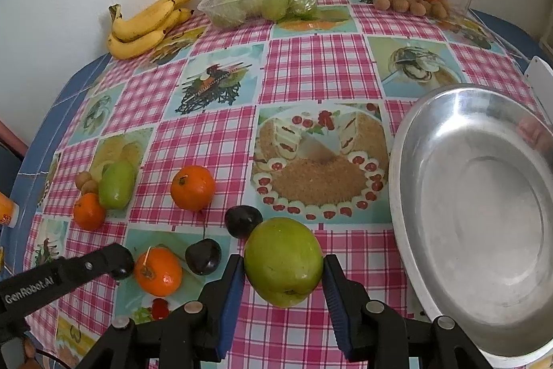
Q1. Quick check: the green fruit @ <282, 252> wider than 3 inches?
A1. No.

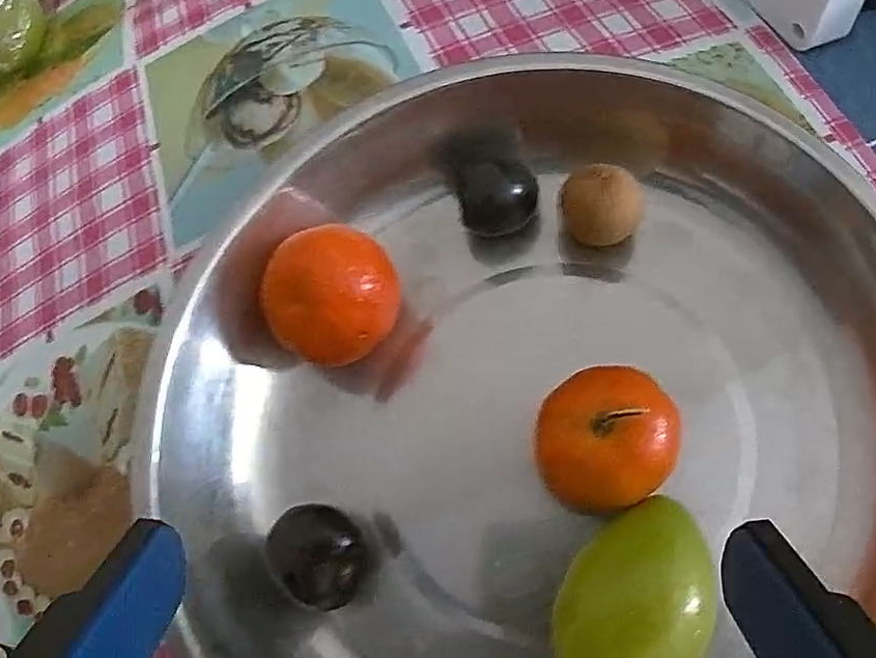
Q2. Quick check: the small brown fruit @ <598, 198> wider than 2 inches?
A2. No.

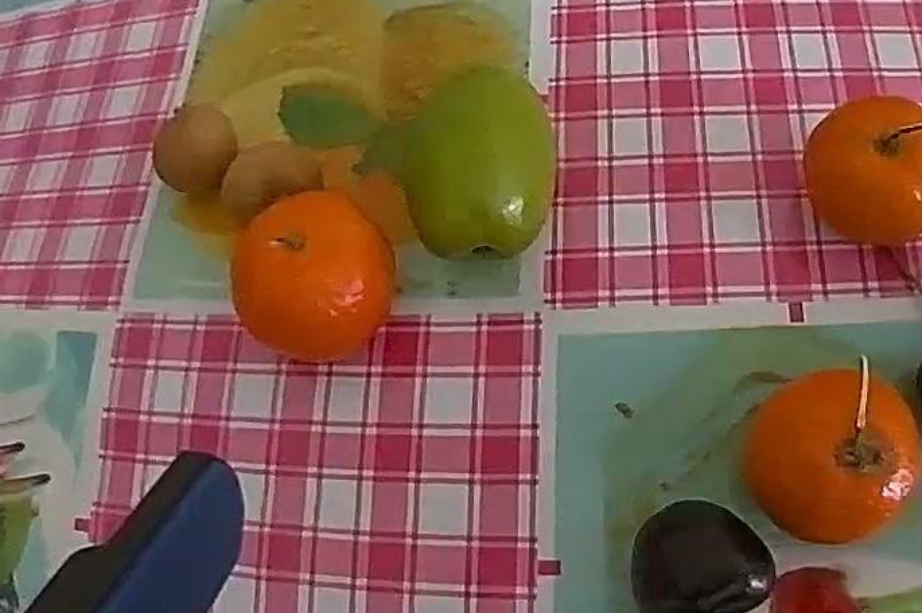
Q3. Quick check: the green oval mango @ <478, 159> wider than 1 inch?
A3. Yes.

